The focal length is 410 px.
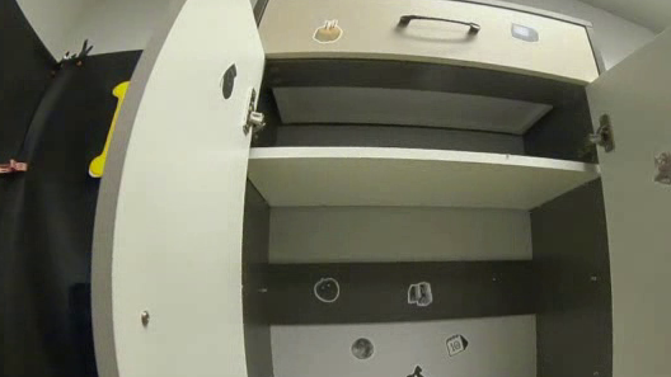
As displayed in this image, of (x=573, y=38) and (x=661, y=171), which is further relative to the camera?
(x=573, y=38)

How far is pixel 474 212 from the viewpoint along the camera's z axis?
73.5cm

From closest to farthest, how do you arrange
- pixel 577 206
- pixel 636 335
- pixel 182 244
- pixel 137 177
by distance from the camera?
pixel 137 177 < pixel 182 244 < pixel 636 335 < pixel 577 206

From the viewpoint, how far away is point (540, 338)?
62.9cm

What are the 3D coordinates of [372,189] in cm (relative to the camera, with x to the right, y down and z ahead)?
(5.8, 0.2, 63.9)

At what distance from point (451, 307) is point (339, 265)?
224 millimetres

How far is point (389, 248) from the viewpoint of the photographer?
2.385 feet

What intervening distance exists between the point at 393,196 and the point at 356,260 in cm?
15.4

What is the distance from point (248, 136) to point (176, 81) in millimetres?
231

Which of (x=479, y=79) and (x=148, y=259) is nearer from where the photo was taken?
(x=148, y=259)

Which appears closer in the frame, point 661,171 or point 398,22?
point 661,171

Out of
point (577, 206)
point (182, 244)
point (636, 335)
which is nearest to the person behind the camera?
point (182, 244)

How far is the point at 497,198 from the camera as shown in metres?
0.670

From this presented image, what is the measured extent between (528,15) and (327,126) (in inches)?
17.76

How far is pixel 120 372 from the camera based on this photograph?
0.582 feet

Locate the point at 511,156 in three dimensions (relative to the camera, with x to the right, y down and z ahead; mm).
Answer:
(230, -55, 508)

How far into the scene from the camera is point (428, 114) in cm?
74.8

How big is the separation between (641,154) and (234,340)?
537 millimetres

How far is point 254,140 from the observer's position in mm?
566

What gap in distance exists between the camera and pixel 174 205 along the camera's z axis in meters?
0.287

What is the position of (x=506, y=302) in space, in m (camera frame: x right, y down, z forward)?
(0.315, 0.239, 0.678)

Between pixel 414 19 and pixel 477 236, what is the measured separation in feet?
1.504

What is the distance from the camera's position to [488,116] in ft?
2.387
